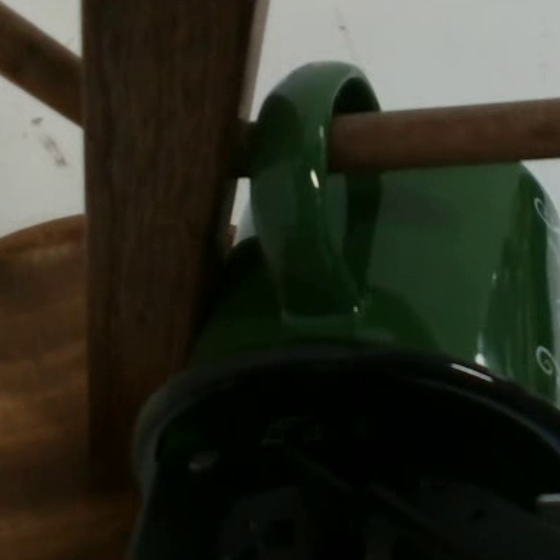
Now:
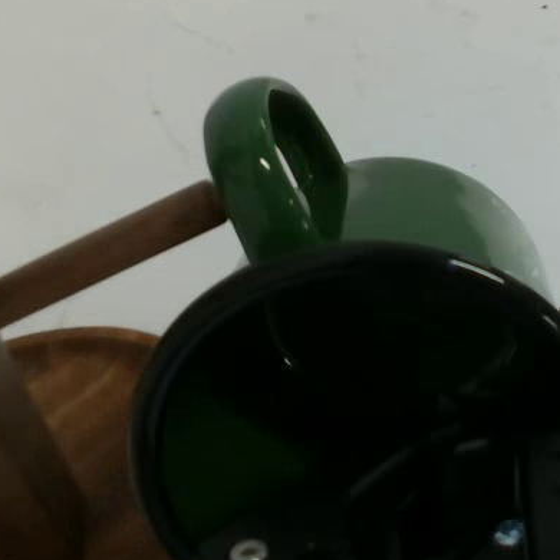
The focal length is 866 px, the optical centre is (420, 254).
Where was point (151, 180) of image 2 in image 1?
hidden
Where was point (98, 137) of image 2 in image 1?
[280, 33]
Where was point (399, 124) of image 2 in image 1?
out of view
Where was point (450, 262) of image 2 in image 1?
moved
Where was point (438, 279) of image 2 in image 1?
moved
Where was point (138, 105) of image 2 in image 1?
[324, 15]
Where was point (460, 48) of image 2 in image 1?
out of view
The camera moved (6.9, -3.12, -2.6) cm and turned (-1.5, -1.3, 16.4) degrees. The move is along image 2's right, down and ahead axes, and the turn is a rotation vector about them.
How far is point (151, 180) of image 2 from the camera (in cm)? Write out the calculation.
Same point in image 1: hidden, so can't triangulate
Estimated depth ~ 38.8 cm
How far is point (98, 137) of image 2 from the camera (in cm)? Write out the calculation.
Same point in image 1: (280, 33)
Lens distortion: small
Corrected for the turn = (280, 33) rotated by (1.5, 1.3, -16.4) degrees = (239, 56)
Parallax in x = 239 - 98 = 141 px
Pixels from centre = 239 - 420 = -181 px
Depth = (focal length * move right - pixels from centre * move ahead) / parallax = (866 * 6.9 - (-181) * (-2.6)) / 141 = (5975.4 - 470.6) / 141 = 5504.8 / 141 = 39.0 cm
